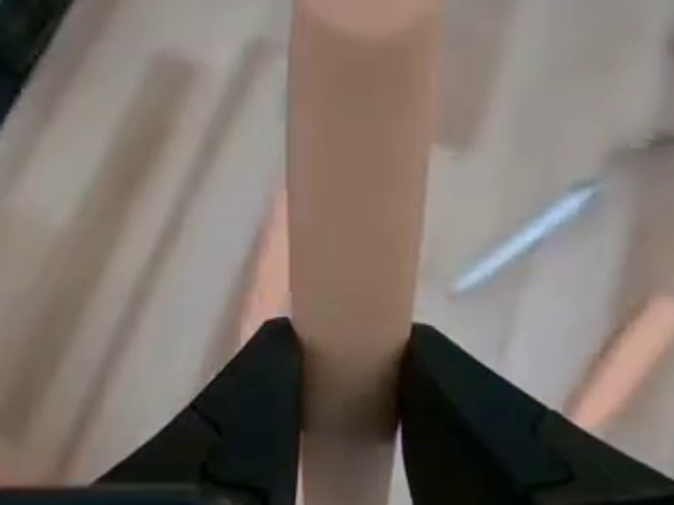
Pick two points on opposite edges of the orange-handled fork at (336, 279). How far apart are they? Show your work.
Real size ~ 1.8 cm
Opposite edges: (287, 276), (416, 284)
Apparent size = sqrt((416 - 287)**2 + (284 - 276)**2) = 129 px
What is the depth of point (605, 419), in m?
0.321
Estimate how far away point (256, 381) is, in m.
0.082
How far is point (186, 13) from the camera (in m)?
0.380
